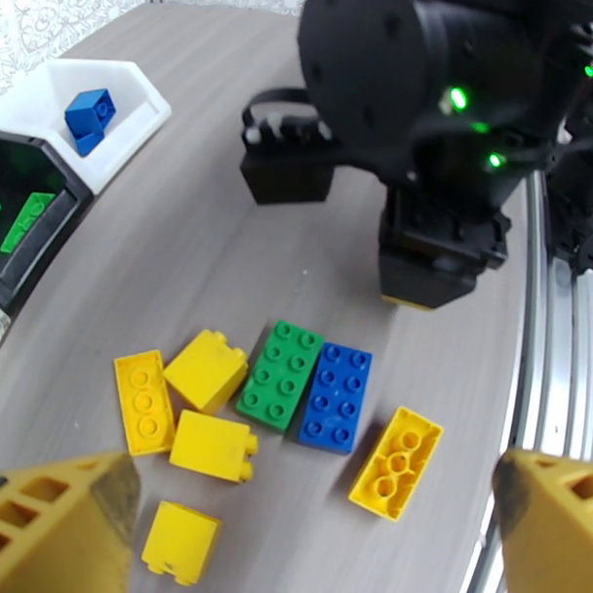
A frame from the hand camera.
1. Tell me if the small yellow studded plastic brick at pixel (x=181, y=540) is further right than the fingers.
no
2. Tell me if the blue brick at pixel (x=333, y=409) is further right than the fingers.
yes
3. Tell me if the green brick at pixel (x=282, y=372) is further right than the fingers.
no
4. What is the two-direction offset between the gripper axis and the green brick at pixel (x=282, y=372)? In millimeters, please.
Move the gripper 15mm left and 71mm down.
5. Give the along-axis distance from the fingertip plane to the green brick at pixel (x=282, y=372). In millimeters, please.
130mm along the approach axis.
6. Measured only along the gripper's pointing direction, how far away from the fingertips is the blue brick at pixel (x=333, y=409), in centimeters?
Looks like 11.2cm.
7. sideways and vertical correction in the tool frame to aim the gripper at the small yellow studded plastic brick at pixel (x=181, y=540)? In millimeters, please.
It's 66mm left and 112mm down.
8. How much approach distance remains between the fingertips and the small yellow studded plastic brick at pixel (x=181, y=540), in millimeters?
It's 33mm.
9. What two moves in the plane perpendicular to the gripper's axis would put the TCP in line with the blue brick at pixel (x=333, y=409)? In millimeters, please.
Shift 14mm right and 84mm down.
